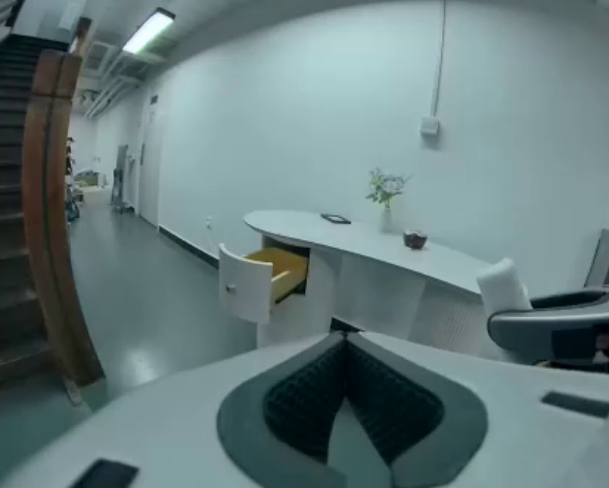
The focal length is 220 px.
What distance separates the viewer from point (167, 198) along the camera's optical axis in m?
2.523

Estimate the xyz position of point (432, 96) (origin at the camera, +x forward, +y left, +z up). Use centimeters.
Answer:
(88.0, -63.9, 76.2)

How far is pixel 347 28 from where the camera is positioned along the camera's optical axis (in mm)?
1044

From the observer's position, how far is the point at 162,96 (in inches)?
96.34

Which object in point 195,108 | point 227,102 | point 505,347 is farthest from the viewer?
point 195,108

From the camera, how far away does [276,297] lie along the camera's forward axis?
77.1 centimetres

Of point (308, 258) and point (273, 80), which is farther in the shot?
point (273, 80)

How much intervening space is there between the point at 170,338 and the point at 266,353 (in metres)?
1.416

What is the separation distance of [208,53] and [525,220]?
302.1cm

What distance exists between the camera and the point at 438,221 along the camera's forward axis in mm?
993

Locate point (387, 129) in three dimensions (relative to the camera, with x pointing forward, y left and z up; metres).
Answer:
(1.052, -0.434, 0.625)

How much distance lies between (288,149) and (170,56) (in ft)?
9.104

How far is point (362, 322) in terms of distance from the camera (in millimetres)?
1316

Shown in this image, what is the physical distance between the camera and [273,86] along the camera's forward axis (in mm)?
1422

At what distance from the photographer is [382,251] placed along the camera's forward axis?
29.75 inches

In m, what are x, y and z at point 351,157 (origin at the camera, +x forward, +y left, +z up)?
(1.195, -0.263, 0.501)

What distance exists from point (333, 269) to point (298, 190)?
68.3 centimetres

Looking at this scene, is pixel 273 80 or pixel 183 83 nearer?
pixel 273 80

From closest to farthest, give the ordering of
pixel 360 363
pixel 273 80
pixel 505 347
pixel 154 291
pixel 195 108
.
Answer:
pixel 360 363
pixel 505 347
pixel 273 80
pixel 154 291
pixel 195 108

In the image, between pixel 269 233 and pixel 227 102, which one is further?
pixel 227 102

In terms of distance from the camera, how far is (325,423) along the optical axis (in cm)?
9.0

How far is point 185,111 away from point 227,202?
1.324 m

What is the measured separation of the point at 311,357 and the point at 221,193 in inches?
78.75
